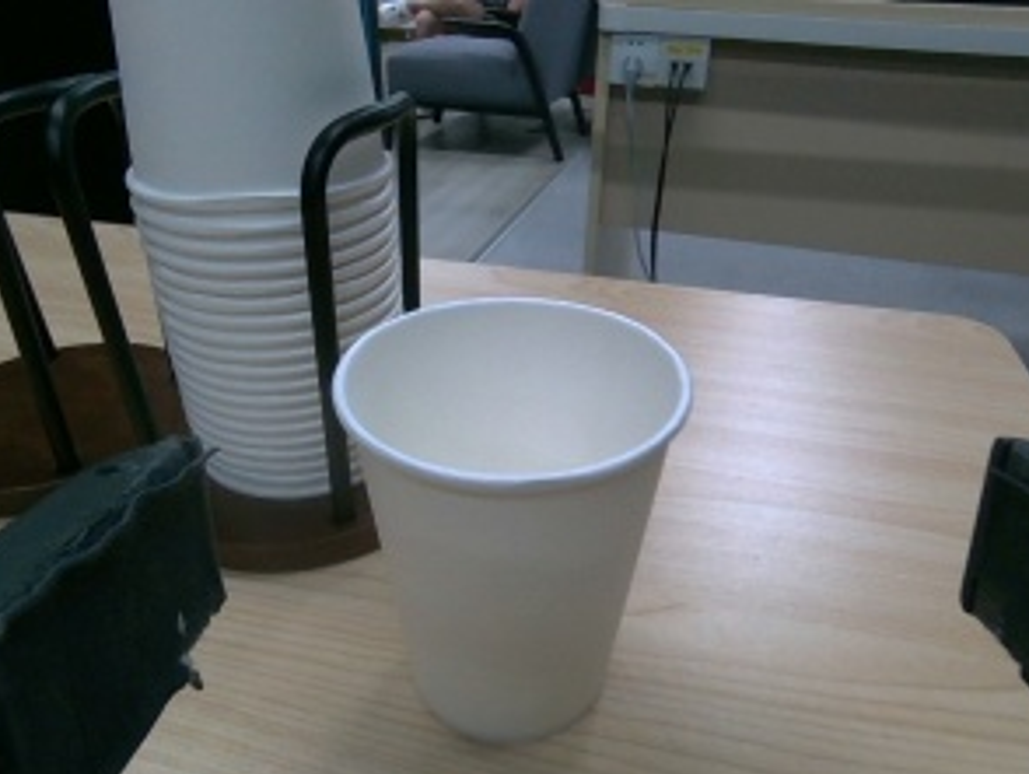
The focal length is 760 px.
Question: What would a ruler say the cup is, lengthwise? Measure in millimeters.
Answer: Approximately 101 millimeters.

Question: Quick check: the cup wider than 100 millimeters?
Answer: no

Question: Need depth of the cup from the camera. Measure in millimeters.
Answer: Approximately 135 millimeters.

